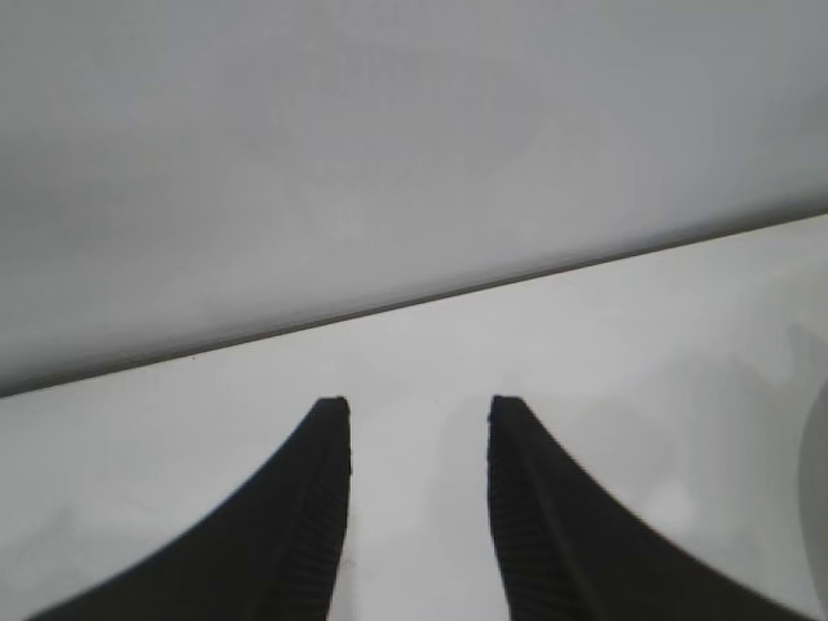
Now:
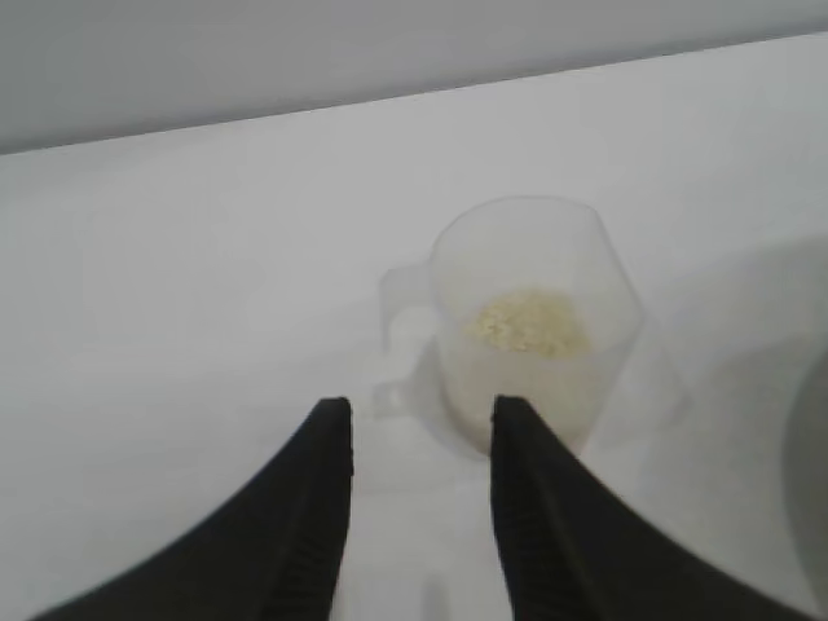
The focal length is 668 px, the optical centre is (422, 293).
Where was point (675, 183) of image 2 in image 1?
hidden
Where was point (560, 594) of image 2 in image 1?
on the gripper
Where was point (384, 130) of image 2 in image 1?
[209, 445]
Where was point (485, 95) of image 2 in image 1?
[361, 357]
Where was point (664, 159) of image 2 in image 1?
hidden
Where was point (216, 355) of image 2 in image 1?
out of view
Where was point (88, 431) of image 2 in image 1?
out of view
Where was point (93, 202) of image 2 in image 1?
out of view
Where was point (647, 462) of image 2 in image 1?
out of view
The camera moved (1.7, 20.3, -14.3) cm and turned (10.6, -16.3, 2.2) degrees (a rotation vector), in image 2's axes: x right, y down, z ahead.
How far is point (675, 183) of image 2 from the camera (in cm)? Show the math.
In image 1: hidden, so can't triangulate
Depth by eye: about 36.0 cm
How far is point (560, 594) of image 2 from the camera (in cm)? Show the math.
In image 1: it moves with the camera, so can't triangulate
Depth by eye: about 7.4 cm
